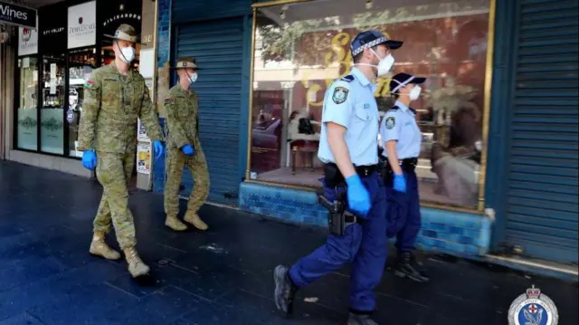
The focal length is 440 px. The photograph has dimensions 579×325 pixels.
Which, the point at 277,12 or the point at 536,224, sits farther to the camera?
the point at 277,12

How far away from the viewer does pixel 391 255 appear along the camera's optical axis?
15.2 ft

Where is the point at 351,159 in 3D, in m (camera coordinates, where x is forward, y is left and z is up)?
(2.86, -0.40, 0.02)

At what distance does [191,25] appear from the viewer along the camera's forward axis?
22.5 feet

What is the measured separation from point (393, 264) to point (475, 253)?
2.92 feet

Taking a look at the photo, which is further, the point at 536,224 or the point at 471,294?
the point at 536,224

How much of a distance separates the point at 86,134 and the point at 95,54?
6.01 meters

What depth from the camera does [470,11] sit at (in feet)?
15.7

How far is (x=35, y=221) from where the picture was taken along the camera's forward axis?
535 centimetres

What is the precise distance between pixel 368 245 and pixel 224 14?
4.65m

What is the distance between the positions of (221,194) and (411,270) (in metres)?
3.52

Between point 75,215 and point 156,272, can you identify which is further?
point 75,215

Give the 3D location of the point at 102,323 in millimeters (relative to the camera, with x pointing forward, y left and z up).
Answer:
(2893, 1233, -1063)

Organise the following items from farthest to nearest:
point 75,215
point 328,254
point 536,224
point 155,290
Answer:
1. point 75,215
2. point 536,224
3. point 155,290
4. point 328,254

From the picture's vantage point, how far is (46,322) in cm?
287

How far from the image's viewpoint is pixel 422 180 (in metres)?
5.14

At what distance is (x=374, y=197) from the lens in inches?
113

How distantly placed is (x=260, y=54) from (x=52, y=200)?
3.81 meters

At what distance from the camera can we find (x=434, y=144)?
5188 millimetres

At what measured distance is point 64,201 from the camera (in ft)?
21.5

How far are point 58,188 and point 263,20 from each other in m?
4.61

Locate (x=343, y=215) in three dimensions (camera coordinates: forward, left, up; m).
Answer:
(2.78, -0.34, -0.33)

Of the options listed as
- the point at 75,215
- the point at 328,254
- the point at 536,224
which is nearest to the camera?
the point at 328,254
